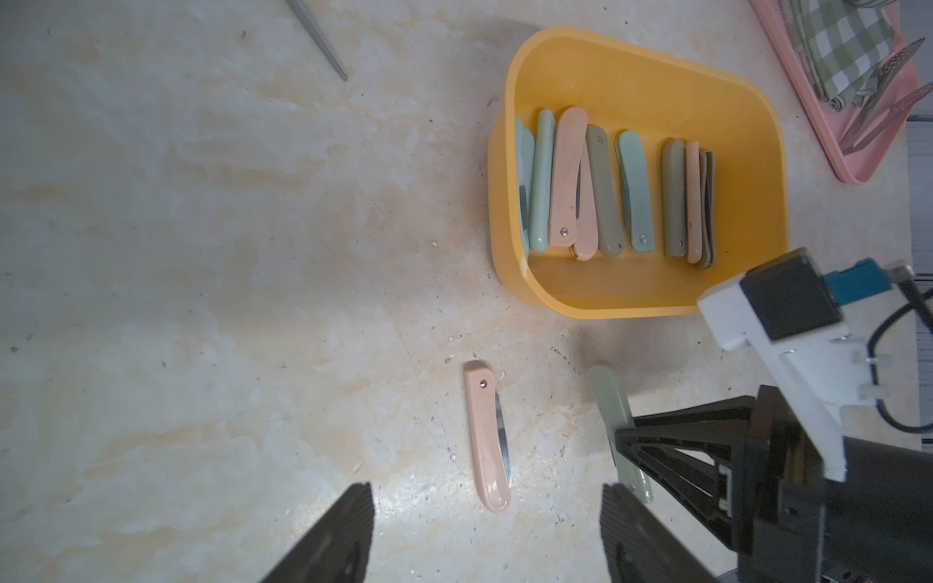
How far up or down in the gripper frame must the TCP shift to be aligned with the yellow storage box located at (509, 101)?
=> 3.9 inches up
Tell me whether the pink folded fruit knife located at (486, 438) is left or right of the end effector.
=> right
What advance is still needed to bring the fingertips level with the pink folded fruit knife located at (486, 438)?
=> 4.0 inches
How far away along the pointing direction is the grey-green folded fruit knife located at (608, 399) from the gripper fingertips?
=> 4.7 inches
In which direction and by how much should the end effector translate sideways to align with the grey-green folded fruit knife located at (608, 399)?
=> 3.9 inches right
Determine whether the yellow storage box located at (509, 101) is positioned to the right of the gripper in the frame. (yes/no)
=> yes
